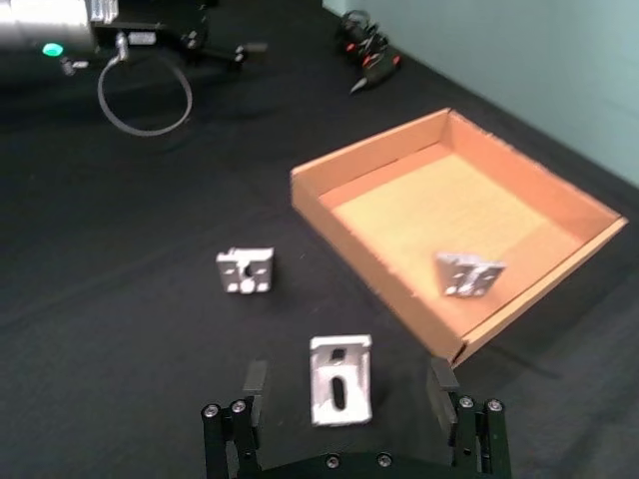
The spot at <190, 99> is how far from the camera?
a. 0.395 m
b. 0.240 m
a. 0.395 m
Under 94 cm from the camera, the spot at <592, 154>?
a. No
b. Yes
b. Yes
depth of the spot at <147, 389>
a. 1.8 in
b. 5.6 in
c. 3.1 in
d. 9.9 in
d. 9.9 in
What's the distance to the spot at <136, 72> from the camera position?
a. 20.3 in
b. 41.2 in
a. 20.3 in
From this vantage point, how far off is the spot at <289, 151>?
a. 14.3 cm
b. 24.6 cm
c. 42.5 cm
c. 42.5 cm
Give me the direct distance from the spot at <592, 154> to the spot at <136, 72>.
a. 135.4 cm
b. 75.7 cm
b. 75.7 cm
